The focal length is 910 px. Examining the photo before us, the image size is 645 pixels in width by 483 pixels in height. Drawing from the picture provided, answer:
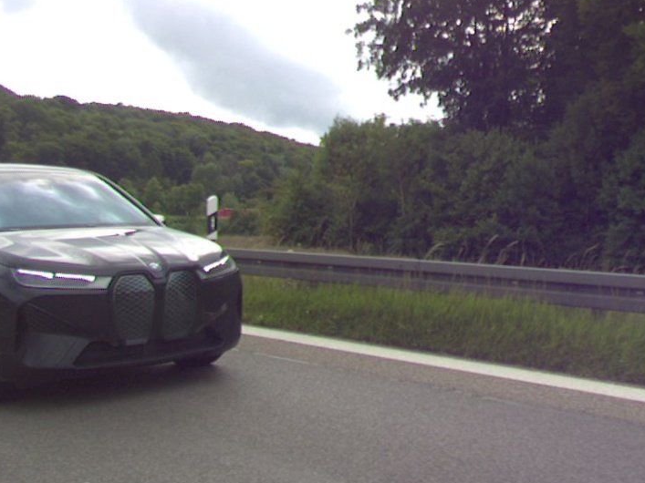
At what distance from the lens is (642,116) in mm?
47124

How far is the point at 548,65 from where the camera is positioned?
6382cm

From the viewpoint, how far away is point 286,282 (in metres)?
11.2

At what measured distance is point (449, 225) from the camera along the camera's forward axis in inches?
2121

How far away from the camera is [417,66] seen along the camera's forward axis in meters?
66.0

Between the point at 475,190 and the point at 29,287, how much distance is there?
45.2m

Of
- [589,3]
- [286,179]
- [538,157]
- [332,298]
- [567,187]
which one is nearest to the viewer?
[332,298]

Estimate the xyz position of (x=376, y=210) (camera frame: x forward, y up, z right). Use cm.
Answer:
(6009, 203, 365)

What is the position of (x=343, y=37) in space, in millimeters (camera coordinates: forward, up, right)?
(69990, 15246, 1661)

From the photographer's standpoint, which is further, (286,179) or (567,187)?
(286,179)

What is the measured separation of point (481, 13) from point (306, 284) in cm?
5382

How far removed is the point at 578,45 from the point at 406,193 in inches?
606

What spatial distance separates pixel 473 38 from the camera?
215ft

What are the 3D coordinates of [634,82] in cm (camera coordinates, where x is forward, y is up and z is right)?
(4430, 786, 1587)

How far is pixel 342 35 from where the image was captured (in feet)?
229

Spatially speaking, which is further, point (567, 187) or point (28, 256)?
point (567, 187)

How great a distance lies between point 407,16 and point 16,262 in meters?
60.0

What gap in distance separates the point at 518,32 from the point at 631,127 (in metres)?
25.9

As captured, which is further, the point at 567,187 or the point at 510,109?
the point at 510,109

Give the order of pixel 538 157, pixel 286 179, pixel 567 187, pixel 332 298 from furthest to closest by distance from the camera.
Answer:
pixel 286 179 > pixel 538 157 > pixel 567 187 > pixel 332 298

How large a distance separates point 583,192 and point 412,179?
11.6m

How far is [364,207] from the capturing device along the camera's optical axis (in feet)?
196

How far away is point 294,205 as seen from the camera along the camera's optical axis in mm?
62006
